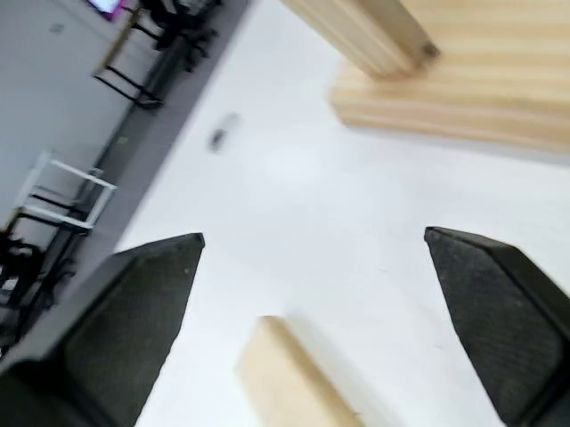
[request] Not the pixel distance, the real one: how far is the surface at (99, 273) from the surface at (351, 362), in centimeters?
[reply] 13.5 cm
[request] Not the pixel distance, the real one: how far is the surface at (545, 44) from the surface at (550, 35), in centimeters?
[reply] 0.6 cm
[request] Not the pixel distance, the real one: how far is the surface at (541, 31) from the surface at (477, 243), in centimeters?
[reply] 13.8 cm
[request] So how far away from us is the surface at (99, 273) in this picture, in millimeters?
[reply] 60 mm
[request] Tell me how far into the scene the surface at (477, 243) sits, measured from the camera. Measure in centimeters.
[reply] 7.1 cm
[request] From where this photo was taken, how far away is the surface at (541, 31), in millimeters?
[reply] 129 mm
